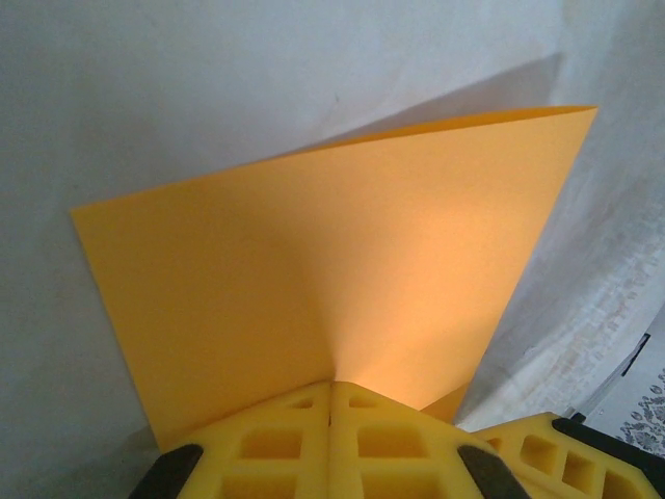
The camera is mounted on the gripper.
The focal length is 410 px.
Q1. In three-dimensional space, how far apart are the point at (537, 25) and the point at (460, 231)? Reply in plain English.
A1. Straight-line distance, the point at (537, 25) to the point at (460, 231): 4.3 cm.

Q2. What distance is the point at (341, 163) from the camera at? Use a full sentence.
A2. The point at (341, 163) has a depth from the camera of 6.1 cm.

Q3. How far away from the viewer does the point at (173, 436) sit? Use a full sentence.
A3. In this image, the depth of the point at (173, 436) is roughly 6.8 cm.

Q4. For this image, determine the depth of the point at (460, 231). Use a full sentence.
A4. The distance from the camera to the point at (460, 231) is 9.1 cm.

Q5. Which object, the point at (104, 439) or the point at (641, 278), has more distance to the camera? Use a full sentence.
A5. When the point at (104, 439) and the point at (641, 278) are compared by camera distance, the farther is the point at (641, 278).

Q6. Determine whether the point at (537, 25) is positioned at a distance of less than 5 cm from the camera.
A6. no

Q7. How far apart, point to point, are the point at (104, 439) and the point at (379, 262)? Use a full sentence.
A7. The 3D distance between the point at (104, 439) and the point at (379, 262) comes to 5.4 cm.

